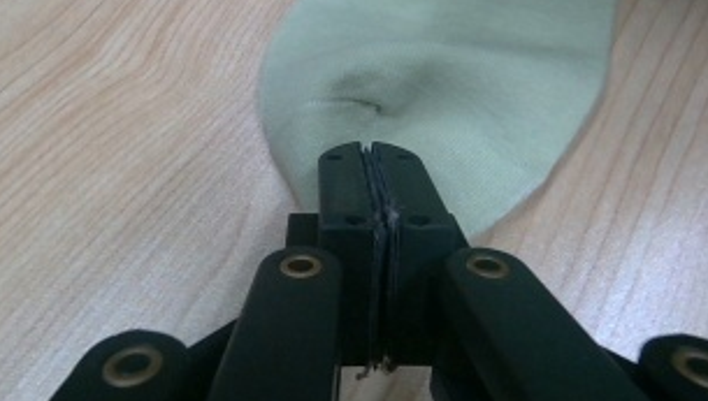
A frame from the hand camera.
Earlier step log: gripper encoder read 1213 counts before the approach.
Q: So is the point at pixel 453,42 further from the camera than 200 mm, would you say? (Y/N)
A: N.
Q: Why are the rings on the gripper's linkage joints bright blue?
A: They aren't blue; the rings on the joints are a brassy bronze colour.
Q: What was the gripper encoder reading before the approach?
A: It read 1213 counts.
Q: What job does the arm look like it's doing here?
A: It looks like it's handling a piece of soft fabric on a table.
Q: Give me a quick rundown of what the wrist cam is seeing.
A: A black two-finger gripper reaches in from the bottom of the frame over a light wood-grain surface. A pale green piece of fabric with a rounded end lies in front of it and runs out of the top of the frame. The fabric has a small crease just beyond the fingertips.
